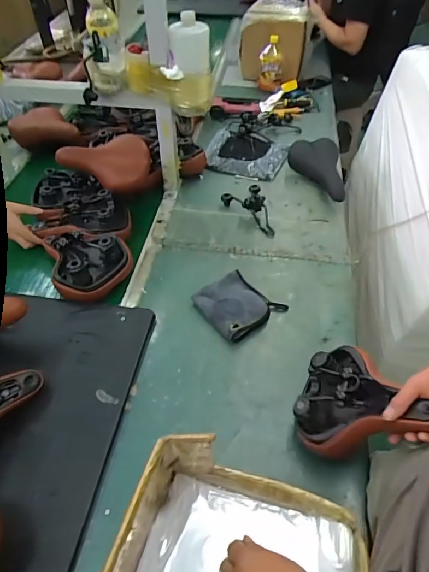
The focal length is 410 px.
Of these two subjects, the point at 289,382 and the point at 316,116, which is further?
the point at 316,116

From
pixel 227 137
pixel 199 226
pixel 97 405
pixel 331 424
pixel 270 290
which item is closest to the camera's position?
pixel 331 424

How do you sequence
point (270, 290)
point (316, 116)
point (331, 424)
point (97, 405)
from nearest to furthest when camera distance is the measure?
point (331, 424)
point (97, 405)
point (270, 290)
point (316, 116)

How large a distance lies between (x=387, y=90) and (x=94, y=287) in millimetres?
1065

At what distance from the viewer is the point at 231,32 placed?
7.874 feet

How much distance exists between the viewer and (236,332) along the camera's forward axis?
867 millimetres

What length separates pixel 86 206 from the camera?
3.599ft

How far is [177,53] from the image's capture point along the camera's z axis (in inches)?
39.46

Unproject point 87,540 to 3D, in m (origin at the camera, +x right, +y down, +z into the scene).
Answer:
(-0.197, 0.395, 0.650)

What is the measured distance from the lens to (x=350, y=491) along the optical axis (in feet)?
2.234

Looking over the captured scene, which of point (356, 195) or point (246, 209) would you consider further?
point (356, 195)

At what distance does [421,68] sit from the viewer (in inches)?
44.58

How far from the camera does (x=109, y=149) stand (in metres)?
1.133

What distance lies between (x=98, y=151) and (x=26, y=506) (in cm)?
86.7

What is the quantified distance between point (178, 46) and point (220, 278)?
0.582 metres

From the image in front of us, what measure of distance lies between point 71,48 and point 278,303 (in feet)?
5.968

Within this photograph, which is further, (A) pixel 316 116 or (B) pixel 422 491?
(A) pixel 316 116

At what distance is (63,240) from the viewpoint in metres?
0.966

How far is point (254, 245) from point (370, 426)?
0.565m

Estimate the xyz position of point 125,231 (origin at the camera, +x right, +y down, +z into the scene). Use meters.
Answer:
(-0.235, -0.146, 1.074)

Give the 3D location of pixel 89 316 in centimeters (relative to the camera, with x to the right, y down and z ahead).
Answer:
(-27.5, 6.7, 90.4)

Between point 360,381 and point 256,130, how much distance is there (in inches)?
41.16

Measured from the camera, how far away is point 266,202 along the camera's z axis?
3.903ft
